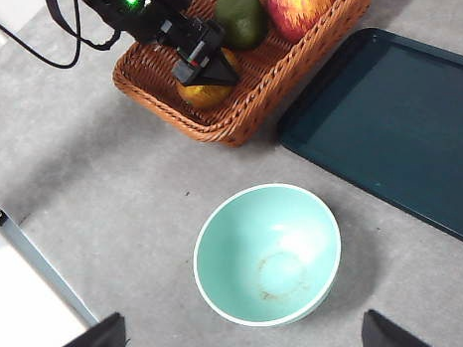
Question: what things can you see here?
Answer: there's a bowl, a dark tray, a wicker basket with some fruit in it, and a black robot gripper.

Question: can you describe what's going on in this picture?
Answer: a black robot gripper with a green light is reaching into a woven basket of fruit at the top. below it on the grey surface there's an empty mint-coloured bowl, with a dark tray off to the right.

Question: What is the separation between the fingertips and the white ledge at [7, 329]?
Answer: Roughly 430 mm.

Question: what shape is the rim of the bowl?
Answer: round

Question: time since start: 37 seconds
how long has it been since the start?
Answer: 37 seconds

